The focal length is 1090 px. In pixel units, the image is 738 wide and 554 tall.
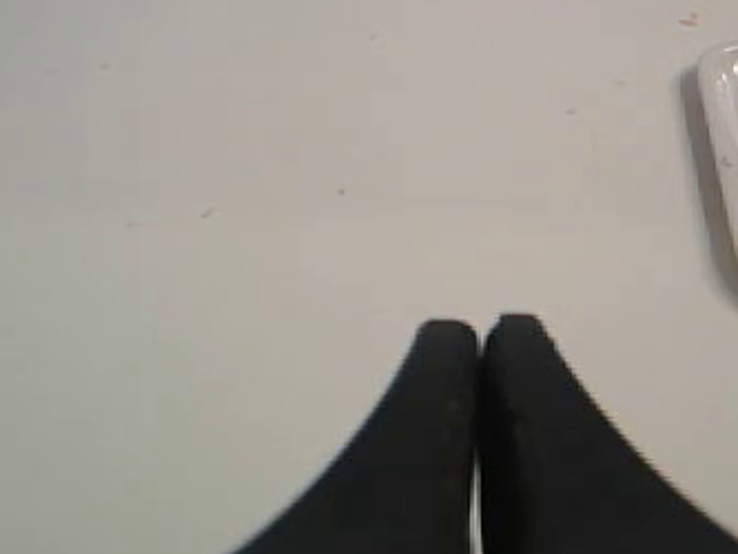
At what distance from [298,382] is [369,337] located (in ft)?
0.101

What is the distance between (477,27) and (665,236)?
20.1 cm

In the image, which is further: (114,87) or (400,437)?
(114,87)

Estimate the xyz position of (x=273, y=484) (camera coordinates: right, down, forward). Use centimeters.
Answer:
(-2.8, 6.3, 35.0)

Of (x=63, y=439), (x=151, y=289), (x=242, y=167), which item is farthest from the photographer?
(x=242, y=167)

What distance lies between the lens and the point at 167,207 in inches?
18.28

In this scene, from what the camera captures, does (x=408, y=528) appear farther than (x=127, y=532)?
No

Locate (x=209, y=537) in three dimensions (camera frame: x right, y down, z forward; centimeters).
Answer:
(-4.6, 7.5, 33.7)

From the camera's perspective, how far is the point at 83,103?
0.533m

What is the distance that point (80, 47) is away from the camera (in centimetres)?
57.8

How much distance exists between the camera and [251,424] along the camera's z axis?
1.210 ft

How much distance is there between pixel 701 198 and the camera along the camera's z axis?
451 millimetres

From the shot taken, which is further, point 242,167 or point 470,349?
point 242,167

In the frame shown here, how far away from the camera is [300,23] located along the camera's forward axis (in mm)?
592

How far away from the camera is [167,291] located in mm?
423

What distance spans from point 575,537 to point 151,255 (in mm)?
379

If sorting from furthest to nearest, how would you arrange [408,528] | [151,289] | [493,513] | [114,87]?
[114,87], [151,289], [493,513], [408,528]

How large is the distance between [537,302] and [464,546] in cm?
33.5

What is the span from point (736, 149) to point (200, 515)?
0.908ft

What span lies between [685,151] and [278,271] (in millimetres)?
191

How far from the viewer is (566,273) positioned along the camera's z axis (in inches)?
16.46

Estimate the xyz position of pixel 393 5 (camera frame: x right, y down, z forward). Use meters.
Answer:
(0.013, -0.153, 0.605)

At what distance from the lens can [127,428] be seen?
0.372 metres
